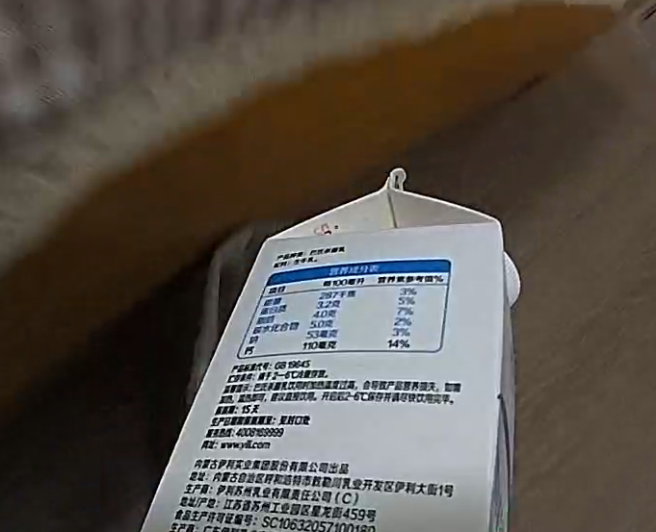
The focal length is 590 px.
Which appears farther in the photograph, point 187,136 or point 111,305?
point 111,305

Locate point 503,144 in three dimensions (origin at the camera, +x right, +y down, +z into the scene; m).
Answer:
(0.251, -0.184, 0.827)

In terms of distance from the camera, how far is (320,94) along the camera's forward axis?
29.1 centimetres

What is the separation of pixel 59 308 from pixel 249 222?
0.547 feet

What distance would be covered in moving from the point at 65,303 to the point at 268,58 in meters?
0.17

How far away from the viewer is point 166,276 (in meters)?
0.41

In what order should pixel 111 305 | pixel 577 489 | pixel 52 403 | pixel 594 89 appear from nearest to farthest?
pixel 111 305 → pixel 52 403 → pixel 577 489 → pixel 594 89

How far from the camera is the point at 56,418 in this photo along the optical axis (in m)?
0.48

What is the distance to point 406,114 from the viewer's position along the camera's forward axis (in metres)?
0.49

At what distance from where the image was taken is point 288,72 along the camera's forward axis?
0.780 ft

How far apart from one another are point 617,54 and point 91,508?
123.9cm

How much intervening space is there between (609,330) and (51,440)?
72.2 cm

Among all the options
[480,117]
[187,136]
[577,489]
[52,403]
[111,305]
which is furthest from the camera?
[480,117]

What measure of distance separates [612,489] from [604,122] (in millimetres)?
631

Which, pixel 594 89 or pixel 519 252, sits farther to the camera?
pixel 594 89

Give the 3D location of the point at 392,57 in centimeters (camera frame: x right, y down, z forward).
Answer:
(3.5, -11.5, 30.9)

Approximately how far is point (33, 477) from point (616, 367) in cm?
74.0

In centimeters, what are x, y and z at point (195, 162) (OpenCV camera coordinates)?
(-5.7, -4.8, 25.7)

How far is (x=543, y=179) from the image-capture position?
835 mm

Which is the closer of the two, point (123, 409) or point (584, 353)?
point (123, 409)

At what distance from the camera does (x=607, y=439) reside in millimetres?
711

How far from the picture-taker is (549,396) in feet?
2.28

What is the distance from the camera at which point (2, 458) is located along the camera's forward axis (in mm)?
444
